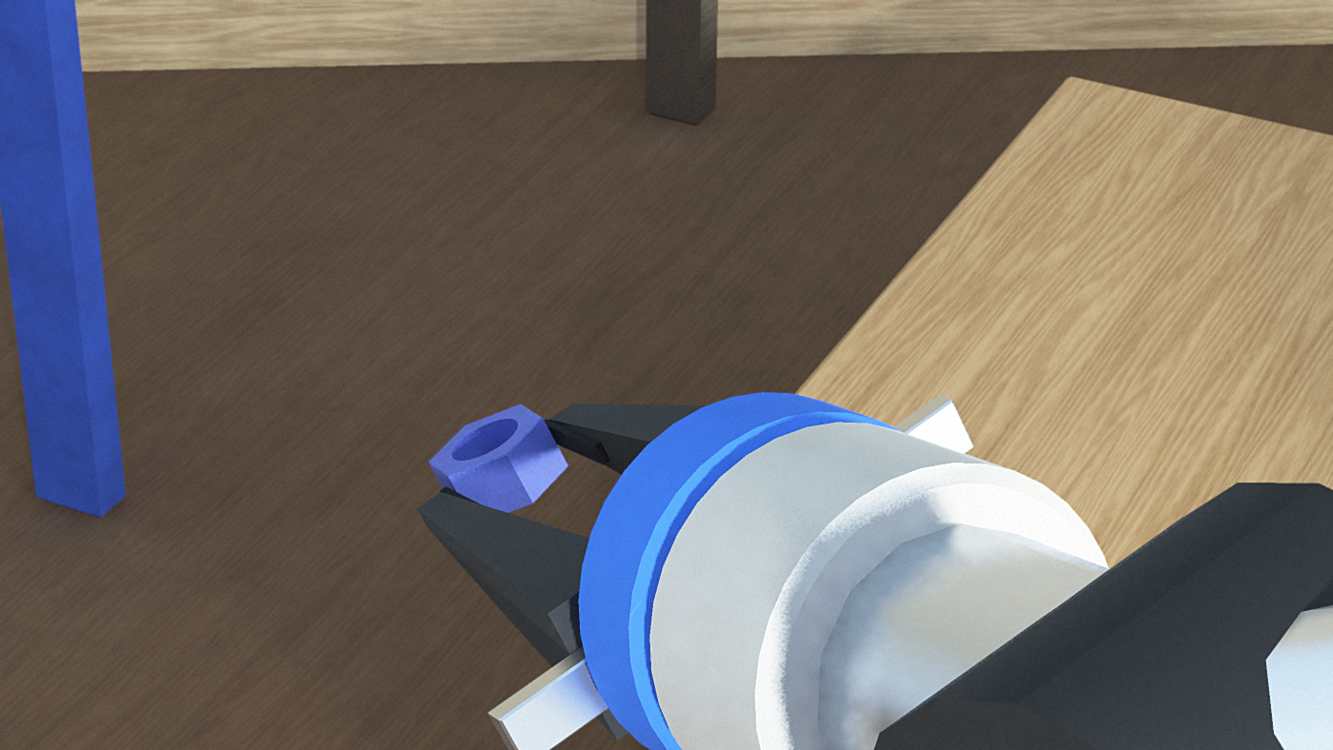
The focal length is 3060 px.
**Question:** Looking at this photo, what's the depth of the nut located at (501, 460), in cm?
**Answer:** 69 cm.

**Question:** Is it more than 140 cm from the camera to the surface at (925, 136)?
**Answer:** Yes.

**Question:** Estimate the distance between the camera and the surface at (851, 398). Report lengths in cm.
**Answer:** 163 cm.

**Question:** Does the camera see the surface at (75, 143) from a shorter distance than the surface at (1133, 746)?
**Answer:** No.

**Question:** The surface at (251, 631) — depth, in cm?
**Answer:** 215 cm.

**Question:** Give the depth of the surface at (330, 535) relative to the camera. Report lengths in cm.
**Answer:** 225 cm.

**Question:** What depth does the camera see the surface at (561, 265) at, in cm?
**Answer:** 258 cm.

